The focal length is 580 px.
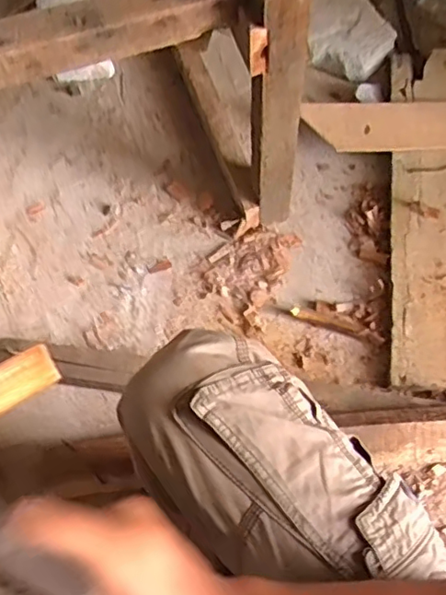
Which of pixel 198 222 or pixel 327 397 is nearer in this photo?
pixel 327 397

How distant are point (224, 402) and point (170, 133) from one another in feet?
2.569

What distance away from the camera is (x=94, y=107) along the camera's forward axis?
116.9 cm

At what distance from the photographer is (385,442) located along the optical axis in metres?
0.721

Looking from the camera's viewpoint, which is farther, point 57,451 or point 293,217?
point 293,217

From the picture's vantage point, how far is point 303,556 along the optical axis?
396 millimetres

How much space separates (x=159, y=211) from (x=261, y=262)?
20.3 centimetres

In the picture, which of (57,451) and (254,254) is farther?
(254,254)

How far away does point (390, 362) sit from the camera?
872mm

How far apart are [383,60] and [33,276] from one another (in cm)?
74.5

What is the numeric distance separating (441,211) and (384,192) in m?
0.102

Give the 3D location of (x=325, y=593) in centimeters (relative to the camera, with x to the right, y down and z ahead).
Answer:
(5.2, 14.9, 27.2)

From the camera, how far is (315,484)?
414mm

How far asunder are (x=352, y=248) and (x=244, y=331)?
237mm

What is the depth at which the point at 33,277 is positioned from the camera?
99.2cm

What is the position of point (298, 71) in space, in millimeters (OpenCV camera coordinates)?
(94, -272, 772)

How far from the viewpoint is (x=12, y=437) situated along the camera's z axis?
83.5 centimetres

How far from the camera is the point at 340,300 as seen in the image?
3.099ft

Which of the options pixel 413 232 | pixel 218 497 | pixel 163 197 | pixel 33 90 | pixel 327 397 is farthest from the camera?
pixel 33 90

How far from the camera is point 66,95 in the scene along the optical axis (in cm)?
117.9

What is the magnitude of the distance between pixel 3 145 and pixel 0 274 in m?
0.268

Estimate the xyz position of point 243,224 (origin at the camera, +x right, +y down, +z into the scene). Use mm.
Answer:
(35, -116, 1007)

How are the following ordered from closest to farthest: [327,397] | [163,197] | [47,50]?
[47,50] < [327,397] < [163,197]
